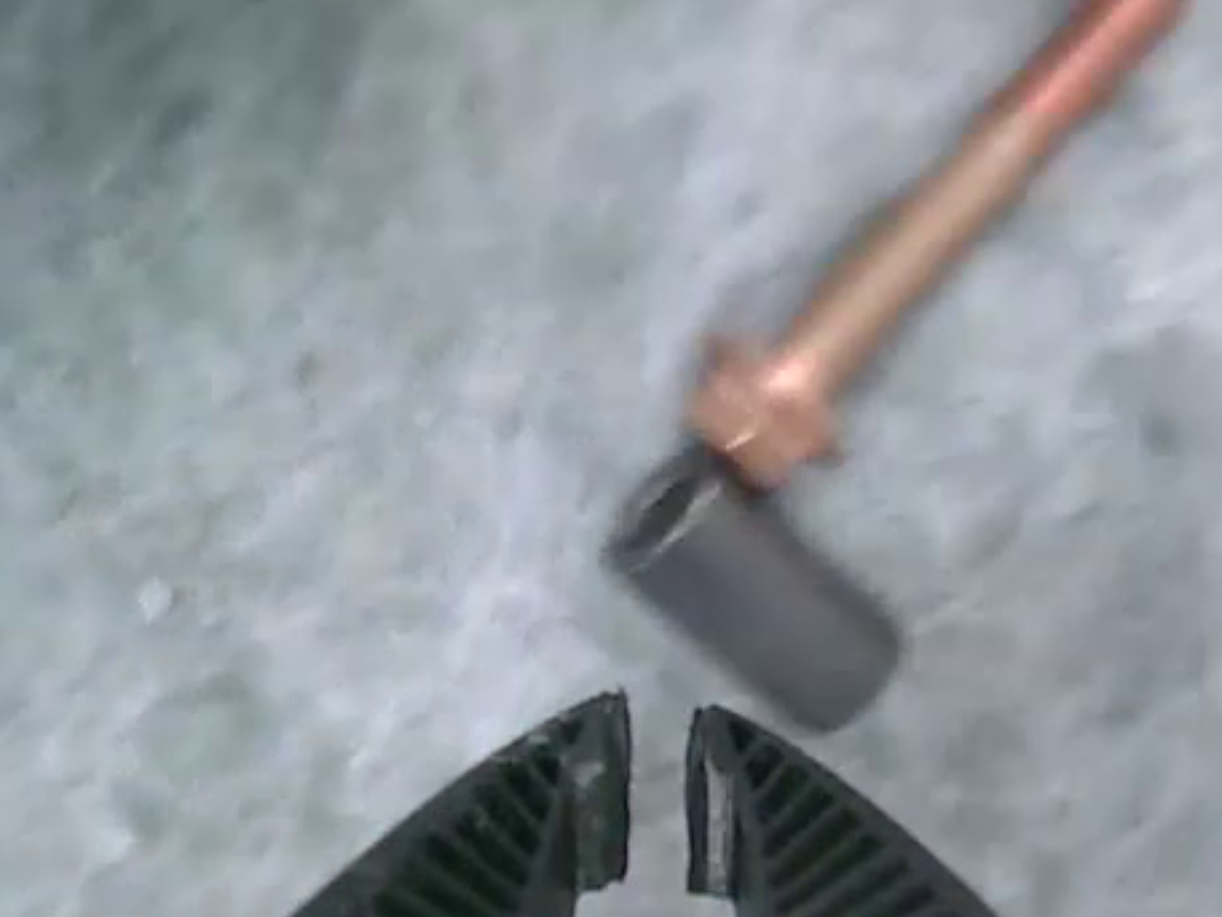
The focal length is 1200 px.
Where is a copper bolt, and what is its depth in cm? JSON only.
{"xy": [759, 406], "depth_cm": 14.7}
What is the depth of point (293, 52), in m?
0.128
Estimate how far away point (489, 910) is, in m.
0.100
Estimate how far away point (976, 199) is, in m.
0.150
